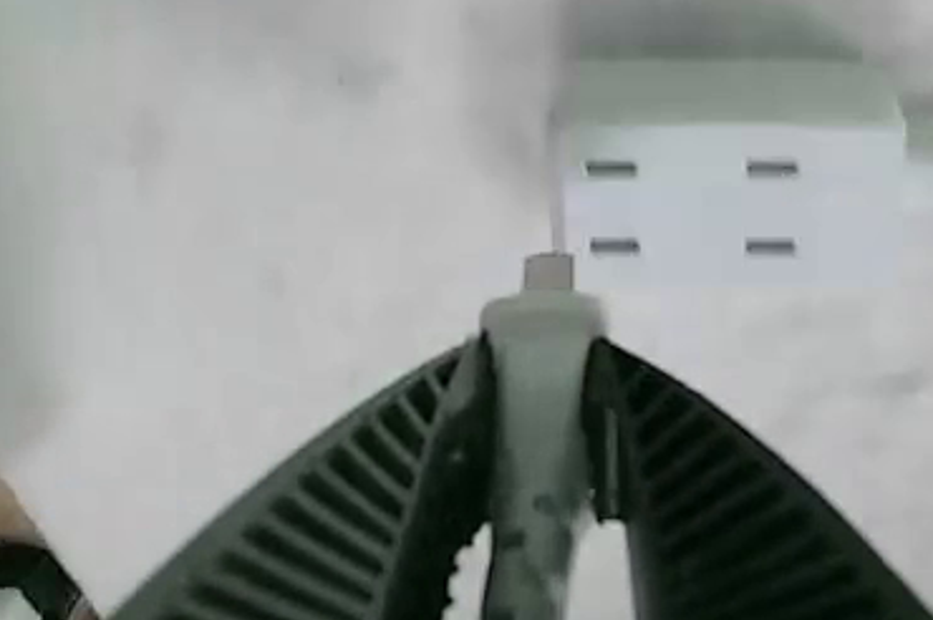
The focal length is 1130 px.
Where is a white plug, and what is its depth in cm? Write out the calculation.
Pixel: (707, 172)
Edge pixels: (751, 61), (751, 283)
Size in the image = 283 - 61 = 222 px
Physical size: about 3.4 cm
Distance from the camera = focal length * physical size / size in the image = 1130 * 3.4 / 222 = 17.3 cm
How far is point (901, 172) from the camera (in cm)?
16.6
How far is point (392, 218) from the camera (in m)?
0.19
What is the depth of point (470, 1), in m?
0.18
